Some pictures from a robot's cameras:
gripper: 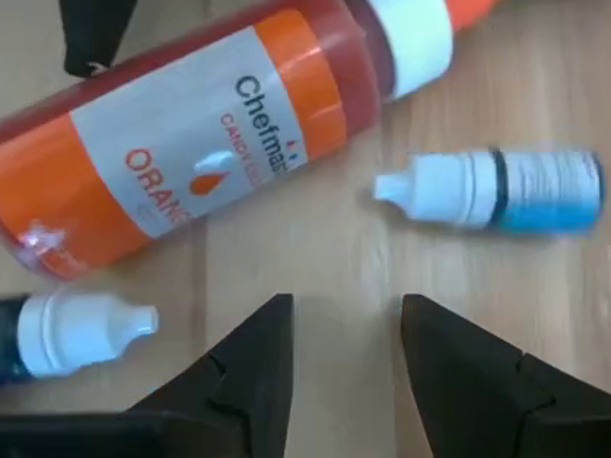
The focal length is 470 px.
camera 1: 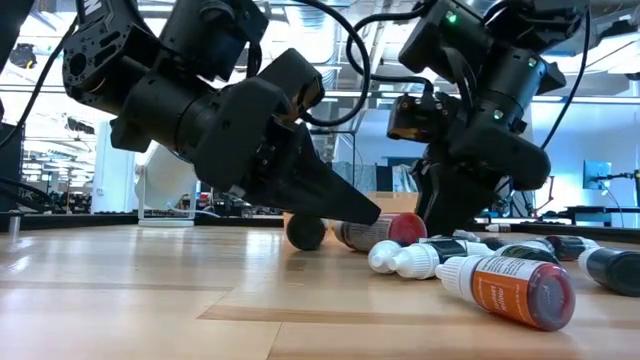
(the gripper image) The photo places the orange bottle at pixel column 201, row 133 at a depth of 8.7 centimeters.
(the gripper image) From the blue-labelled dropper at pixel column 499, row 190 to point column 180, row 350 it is 8.1 centimeters.
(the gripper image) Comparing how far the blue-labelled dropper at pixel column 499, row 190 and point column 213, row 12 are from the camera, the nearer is the blue-labelled dropper at pixel column 499, row 190.
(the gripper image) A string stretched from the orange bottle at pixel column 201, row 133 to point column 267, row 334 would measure 3.8 centimeters.
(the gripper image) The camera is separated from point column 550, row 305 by 11.4 centimeters.
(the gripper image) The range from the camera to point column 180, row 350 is 11.1 centimeters.
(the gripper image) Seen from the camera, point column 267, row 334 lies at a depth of 8.3 centimeters.
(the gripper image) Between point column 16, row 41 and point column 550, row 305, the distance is 15.2 centimeters.
